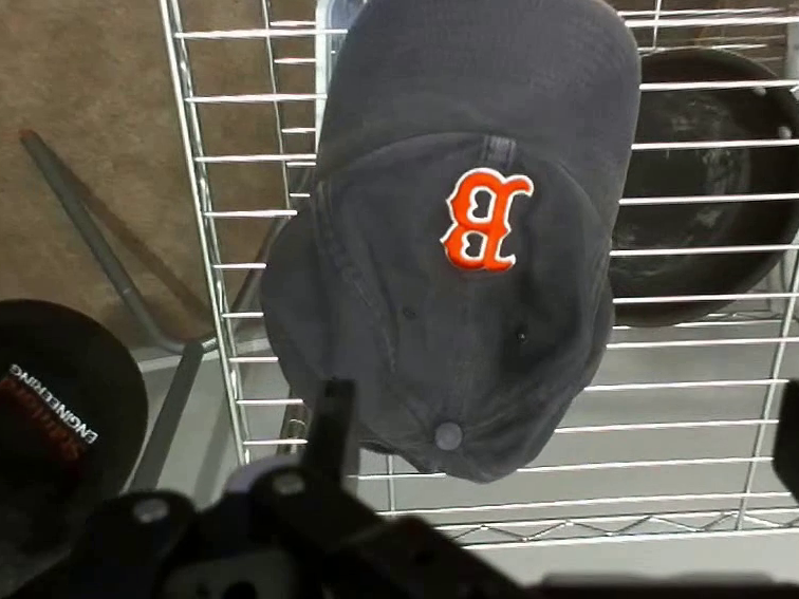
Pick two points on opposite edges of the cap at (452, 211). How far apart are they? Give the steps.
Real size ≈ 15.2 cm
Endpoints: (316, 164), (607, 266)
Size in the image = √((607 − 316)² + (266 − 164)²) = 308 px
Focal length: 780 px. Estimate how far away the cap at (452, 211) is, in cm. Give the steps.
Depth = focal length × real size / size in the image = 780 × 15.2 / 308 = 38.5 cm
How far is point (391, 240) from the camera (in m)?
0.37
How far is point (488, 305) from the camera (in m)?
0.38
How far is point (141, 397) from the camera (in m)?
0.57
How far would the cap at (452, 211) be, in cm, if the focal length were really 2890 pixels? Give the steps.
Depth = focal length × real size / size in the image = 2890 × 15.2 / 308 = 142.6 cm
